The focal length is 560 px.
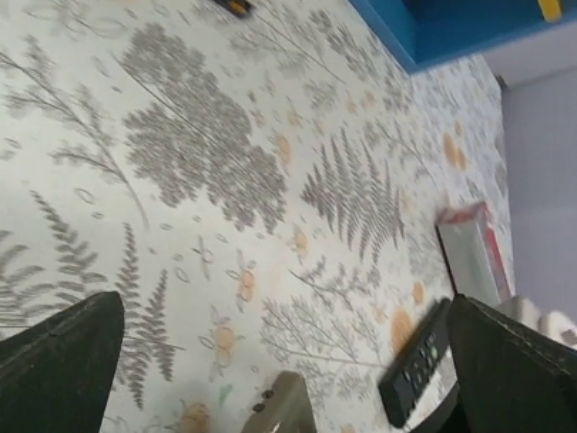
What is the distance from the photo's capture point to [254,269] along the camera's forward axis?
12.04 inches

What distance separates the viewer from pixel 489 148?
30.34 inches

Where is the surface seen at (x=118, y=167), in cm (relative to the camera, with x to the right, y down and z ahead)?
(-7.3, -2.1, 24.2)

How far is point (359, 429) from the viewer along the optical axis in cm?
36.7

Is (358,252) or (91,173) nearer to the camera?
(91,173)

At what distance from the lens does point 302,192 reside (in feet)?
1.18

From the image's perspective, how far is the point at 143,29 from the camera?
0.885 ft

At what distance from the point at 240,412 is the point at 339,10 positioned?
324mm

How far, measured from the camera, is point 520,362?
0.339ft

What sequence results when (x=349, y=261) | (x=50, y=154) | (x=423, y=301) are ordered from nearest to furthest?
(x=50, y=154), (x=349, y=261), (x=423, y=301)

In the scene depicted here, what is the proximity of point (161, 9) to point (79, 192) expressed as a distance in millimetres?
113

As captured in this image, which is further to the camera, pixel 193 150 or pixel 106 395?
pixel 193 150

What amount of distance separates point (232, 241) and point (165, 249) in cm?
4.7

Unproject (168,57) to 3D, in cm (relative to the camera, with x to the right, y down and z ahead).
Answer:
(-5.9, -7.8, 28.0)

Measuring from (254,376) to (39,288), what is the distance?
12.8 centimetres

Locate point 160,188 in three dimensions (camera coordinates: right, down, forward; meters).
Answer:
(-0.059, -0.013, 0.260)

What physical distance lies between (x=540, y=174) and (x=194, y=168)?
0.72 meters

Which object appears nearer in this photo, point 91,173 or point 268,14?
point 91,173

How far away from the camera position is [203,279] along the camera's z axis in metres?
0.27

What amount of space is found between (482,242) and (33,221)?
430mm

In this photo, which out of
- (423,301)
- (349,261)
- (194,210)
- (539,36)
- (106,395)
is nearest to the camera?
(106,395)

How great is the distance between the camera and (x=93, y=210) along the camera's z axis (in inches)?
8.94

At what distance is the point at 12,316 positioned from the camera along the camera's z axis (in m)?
0.19
